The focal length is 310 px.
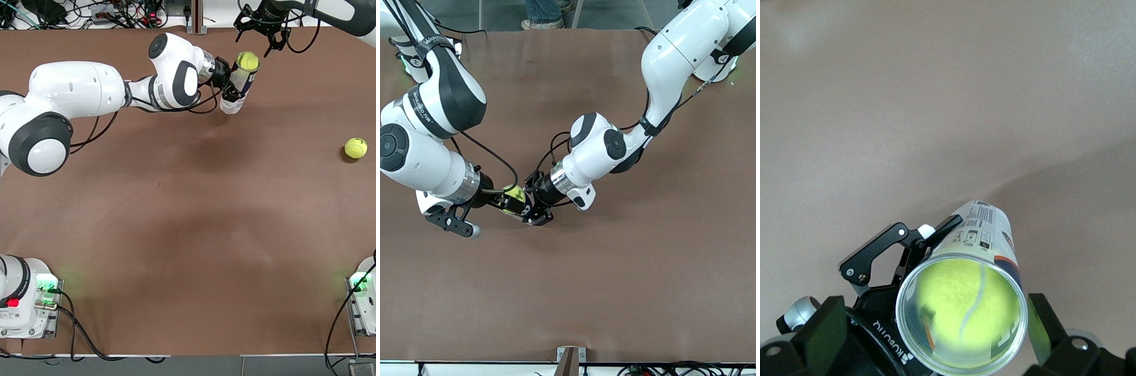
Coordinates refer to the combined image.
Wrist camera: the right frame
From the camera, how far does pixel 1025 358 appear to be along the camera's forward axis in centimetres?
45.3

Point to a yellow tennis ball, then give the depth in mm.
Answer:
[968,310], 176 mm

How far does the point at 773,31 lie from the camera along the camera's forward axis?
1.429 ft

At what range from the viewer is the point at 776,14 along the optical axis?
426mm

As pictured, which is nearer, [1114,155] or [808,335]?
[808,335]

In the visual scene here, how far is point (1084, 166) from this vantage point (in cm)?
37.0

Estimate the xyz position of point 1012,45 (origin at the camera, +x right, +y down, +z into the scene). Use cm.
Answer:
(7.6, -16.5, 35.6)

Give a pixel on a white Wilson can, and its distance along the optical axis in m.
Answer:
(991, 231), 0.209 m

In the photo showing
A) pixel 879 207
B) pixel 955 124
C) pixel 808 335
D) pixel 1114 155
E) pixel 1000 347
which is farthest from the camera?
pixel 879 207

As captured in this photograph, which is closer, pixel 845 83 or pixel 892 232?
pixel 892 232

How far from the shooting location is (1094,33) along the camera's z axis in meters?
0.329

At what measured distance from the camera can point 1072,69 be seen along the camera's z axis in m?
0.345

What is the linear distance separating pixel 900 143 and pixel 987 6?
20.0 cm

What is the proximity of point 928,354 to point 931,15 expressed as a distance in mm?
362

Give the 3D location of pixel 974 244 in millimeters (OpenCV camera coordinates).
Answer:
(16, 32, 176)

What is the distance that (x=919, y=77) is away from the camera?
1.308ft

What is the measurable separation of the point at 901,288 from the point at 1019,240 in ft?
0.910

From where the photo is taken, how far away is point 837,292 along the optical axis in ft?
1.741

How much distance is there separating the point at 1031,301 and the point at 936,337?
6.8 cm
